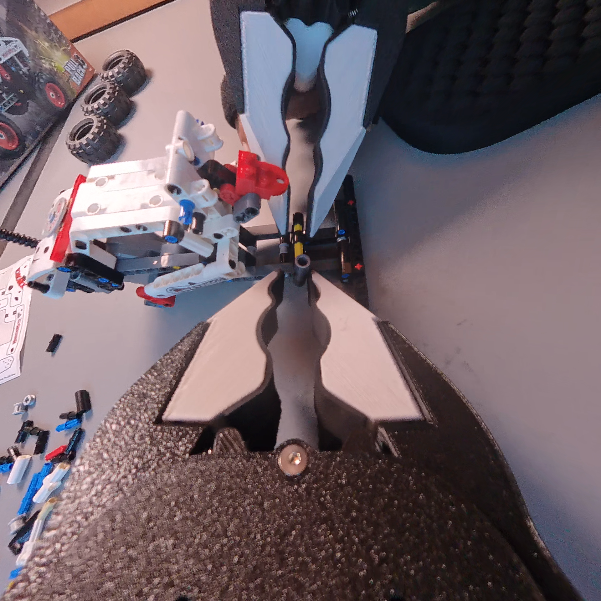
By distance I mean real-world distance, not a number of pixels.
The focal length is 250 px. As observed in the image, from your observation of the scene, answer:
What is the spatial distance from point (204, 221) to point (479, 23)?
0.815 feet

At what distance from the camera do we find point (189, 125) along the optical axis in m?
0.105

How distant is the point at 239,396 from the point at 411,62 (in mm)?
259

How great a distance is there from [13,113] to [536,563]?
569mm

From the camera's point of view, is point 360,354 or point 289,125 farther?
point 289,125

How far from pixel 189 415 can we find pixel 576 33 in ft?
0.979

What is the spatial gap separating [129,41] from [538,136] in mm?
552

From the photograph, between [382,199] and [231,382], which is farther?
[382,199]

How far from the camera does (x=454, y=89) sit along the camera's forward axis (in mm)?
170

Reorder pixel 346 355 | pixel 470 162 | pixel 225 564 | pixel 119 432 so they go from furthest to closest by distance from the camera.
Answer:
1. pixel 470 162
2. pixel 346 355
3. pixel 119 432
4. pixel 225 564

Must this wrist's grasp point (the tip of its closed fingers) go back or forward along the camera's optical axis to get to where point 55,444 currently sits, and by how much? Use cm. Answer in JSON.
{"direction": "forward", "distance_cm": 3.4}

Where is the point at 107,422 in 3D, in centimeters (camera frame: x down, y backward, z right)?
(3.0, -6.2, -4.8)

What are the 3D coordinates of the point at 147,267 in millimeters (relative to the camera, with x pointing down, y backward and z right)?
(-20, -150, -91)

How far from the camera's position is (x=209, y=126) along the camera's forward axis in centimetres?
11.2

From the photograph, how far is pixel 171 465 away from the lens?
55mm

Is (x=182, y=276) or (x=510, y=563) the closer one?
(x=510, y=563)

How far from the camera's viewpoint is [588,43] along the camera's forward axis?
15.4 centimetres

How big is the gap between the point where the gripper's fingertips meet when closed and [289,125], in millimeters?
165

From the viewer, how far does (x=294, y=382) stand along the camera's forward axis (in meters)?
0.155

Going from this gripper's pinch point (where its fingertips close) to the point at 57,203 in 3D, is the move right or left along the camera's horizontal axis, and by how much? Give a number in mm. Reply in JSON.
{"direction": "left", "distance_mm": 132}

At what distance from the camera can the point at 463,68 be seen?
0.569 ft

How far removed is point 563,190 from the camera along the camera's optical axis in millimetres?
149

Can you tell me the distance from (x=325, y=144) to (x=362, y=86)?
3.2 cm

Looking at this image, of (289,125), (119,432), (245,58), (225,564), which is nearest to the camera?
(225,564)

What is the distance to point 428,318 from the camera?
147 millimetres

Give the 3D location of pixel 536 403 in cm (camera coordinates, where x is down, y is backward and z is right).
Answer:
(4.9, -12.1, 11.3)

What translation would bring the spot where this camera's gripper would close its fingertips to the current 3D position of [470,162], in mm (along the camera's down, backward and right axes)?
(-79, -19, 116)
